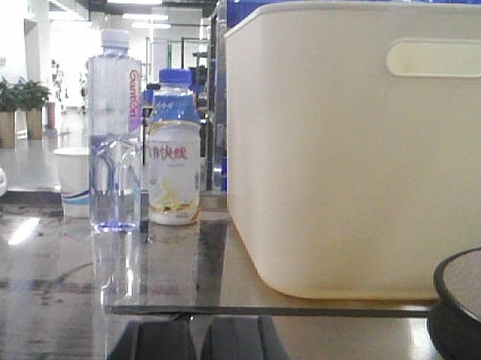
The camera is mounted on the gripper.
Input: Does the small drink bottle at (173, 155) surpass 0.1 m in width?
Output: Nope.
Input: Please compute the straight-line distance between the small drink bottle at (173, 155) and the paper cup at (75, 181).
Output: 0.131 m.
Input: What's the camera depth reading for the paper cup at (75, 181)?
Output: 0.687 m.
